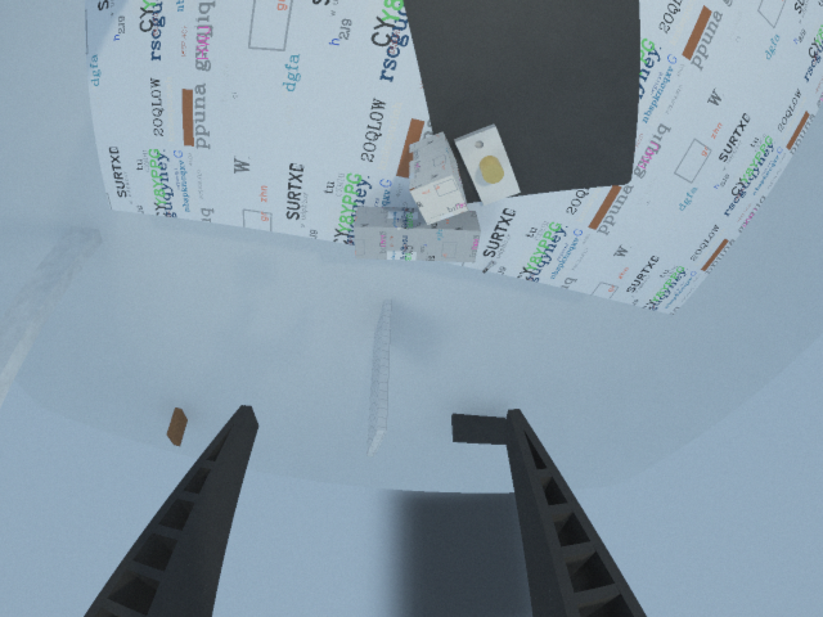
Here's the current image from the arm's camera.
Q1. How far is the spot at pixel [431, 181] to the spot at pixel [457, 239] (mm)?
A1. around 151 mm

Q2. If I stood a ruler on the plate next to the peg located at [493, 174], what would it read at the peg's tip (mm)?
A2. around 27 mm

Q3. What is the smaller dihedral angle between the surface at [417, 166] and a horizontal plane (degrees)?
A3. around 90°

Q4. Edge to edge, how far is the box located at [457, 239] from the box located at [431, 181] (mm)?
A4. around 56 mm

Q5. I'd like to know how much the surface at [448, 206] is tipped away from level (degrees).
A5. around 0°

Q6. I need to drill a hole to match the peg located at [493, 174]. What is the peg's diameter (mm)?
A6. around 28 mm

